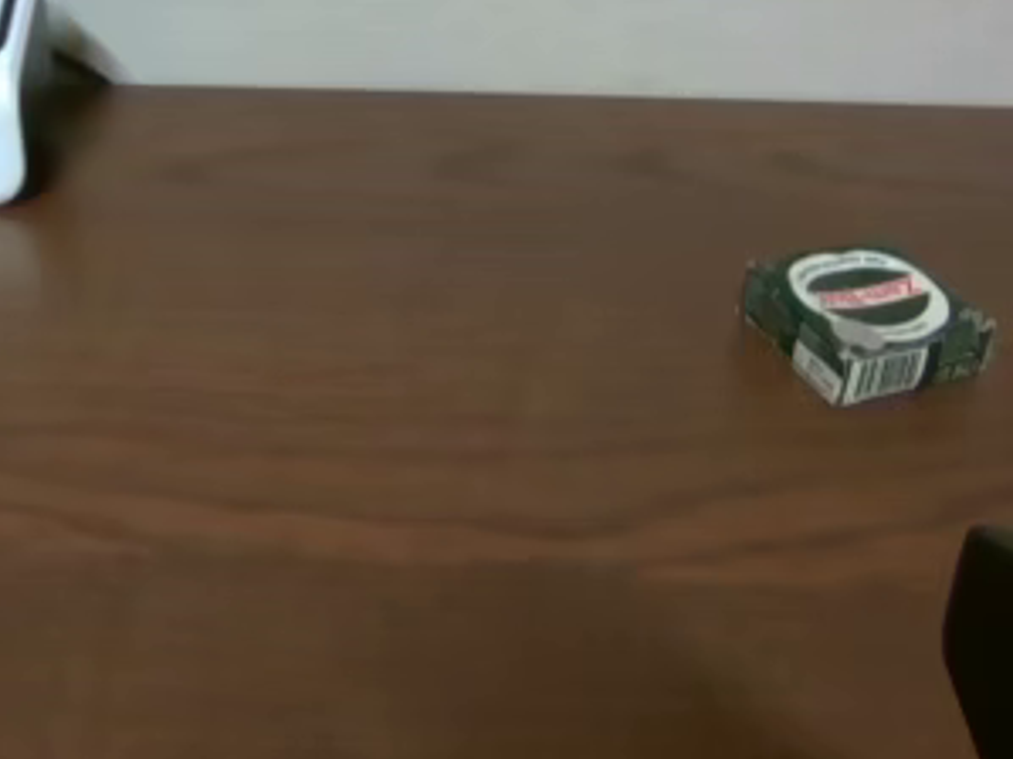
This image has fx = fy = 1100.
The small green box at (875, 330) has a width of 7 centimetres.
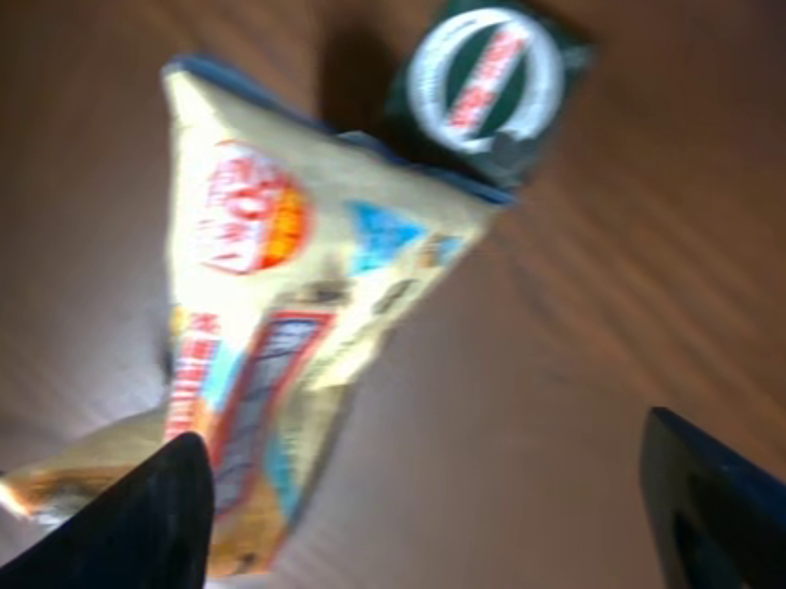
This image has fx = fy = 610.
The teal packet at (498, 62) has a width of 6 centimetres.
